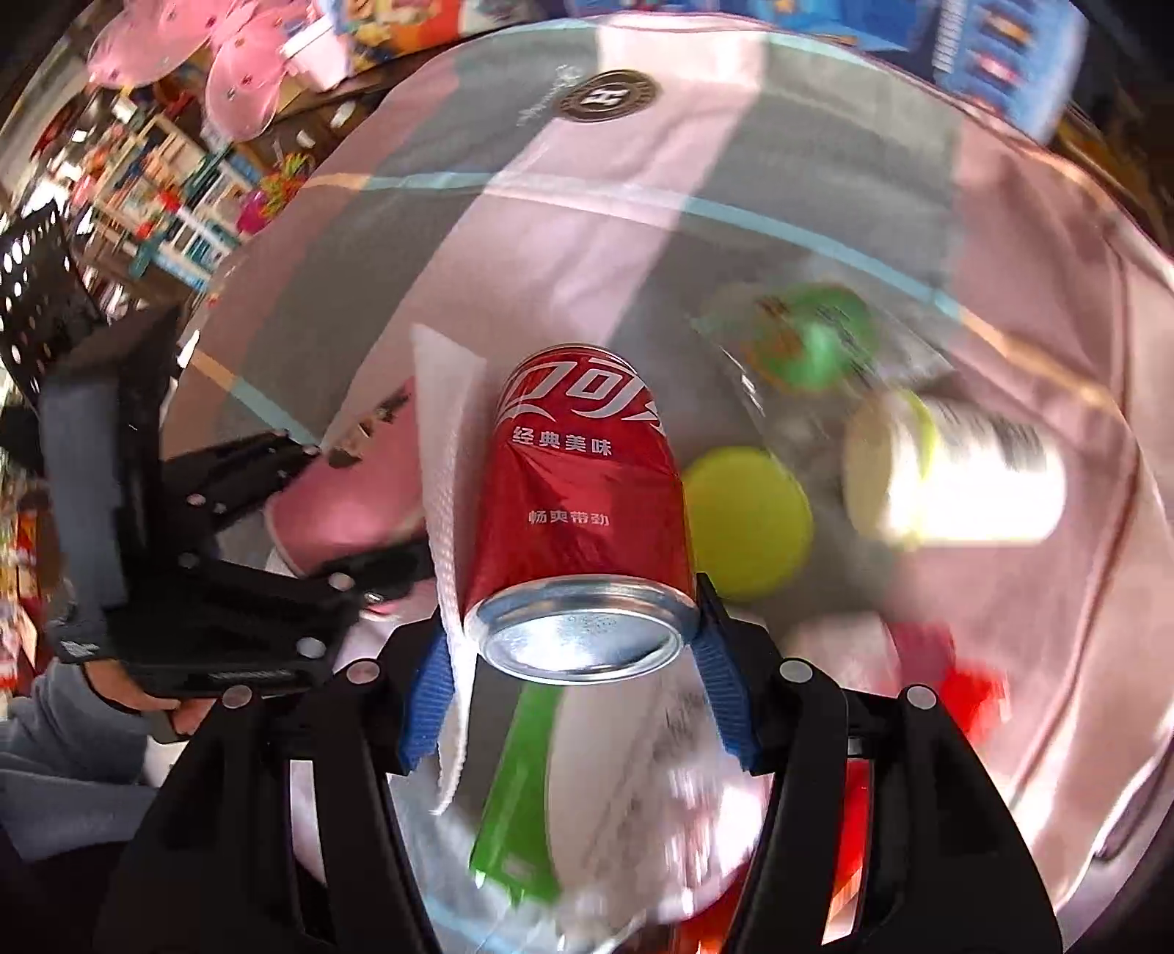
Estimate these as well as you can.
Input: How wide is the dented red soda can, so I know how far to open the claw (cm)?
Output: 5 centimetres.
